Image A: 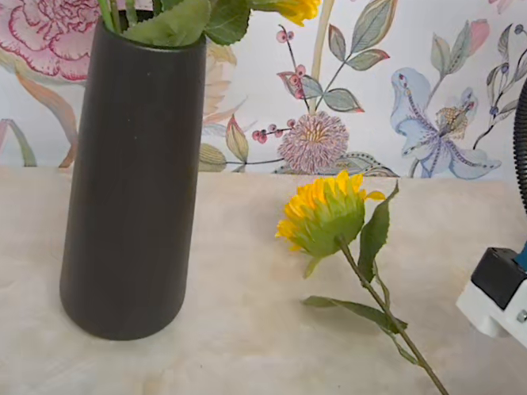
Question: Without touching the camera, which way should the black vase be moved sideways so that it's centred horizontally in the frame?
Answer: right

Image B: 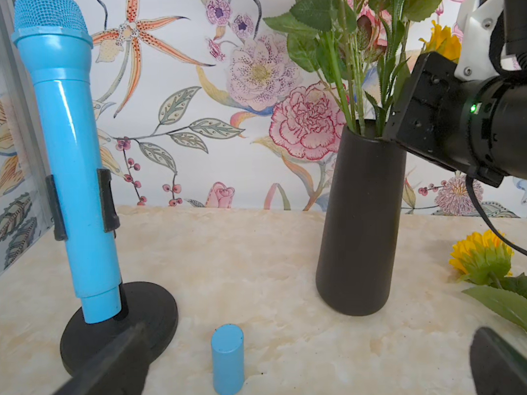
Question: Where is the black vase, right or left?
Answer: right

